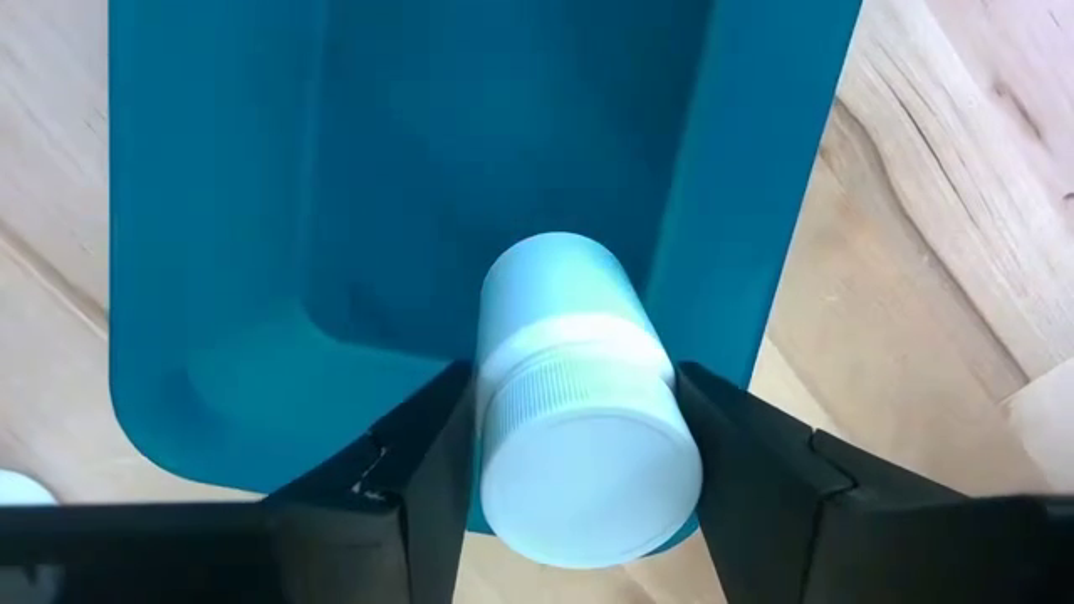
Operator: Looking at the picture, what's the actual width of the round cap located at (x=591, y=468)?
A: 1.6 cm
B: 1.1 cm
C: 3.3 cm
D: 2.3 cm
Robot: C
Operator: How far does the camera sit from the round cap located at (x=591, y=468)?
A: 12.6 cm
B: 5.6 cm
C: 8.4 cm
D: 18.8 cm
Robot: C
